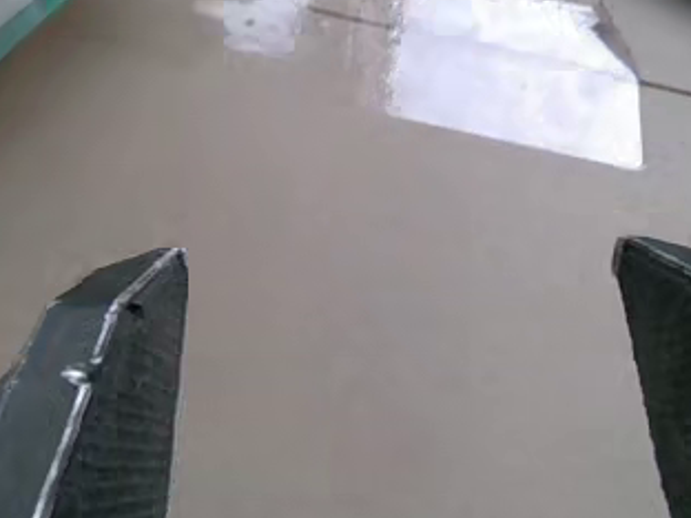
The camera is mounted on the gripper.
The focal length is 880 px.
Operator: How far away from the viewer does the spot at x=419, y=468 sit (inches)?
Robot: 6 inches
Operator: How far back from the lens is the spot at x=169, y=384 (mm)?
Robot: 94 millimetres
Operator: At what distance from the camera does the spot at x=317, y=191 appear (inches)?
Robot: 7 inches
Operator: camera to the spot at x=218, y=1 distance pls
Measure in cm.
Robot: 22 centimetres
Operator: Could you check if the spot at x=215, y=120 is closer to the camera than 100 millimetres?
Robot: no
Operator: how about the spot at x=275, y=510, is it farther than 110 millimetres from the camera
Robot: yes
